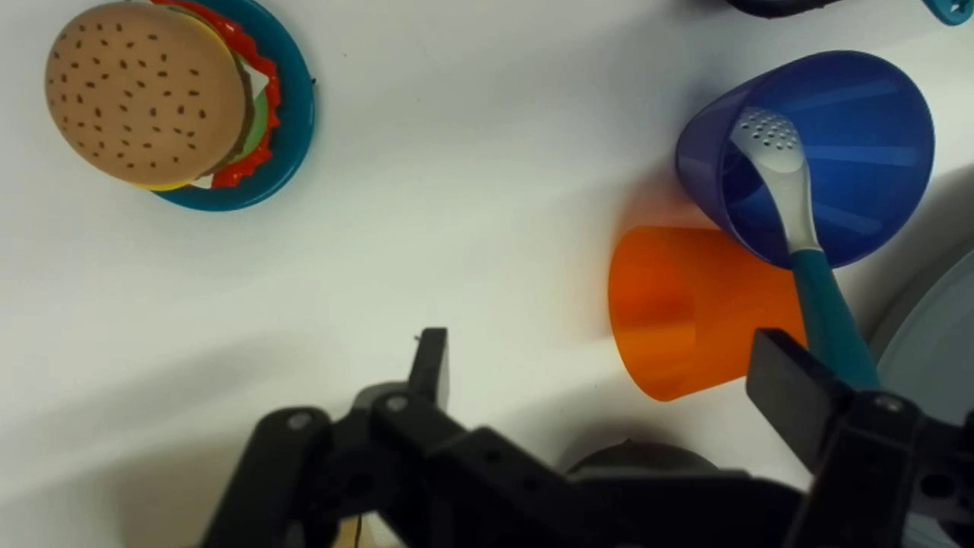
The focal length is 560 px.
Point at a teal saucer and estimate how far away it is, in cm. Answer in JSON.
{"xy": [294, 129], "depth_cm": 25.2}
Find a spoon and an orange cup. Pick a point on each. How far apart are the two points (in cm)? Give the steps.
Spoon: at (795, 206), depth ≈ 21.5 cm
Orange cup: at (699, 304), depth ≈ 22.0 cm
Offset across the image ≈ 5.1 cm
Depth offset = 22.0 - 21.5 = 0.5 cm
Straight-line distance = √(offset across the image² + depth offset²) = √(5.1² + 0.5²) = 5.1 cm
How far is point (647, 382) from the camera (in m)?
0.264
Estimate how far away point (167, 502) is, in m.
0.313
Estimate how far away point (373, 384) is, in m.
0.293
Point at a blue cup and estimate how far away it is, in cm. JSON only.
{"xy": [875, 151], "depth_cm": 21.8}
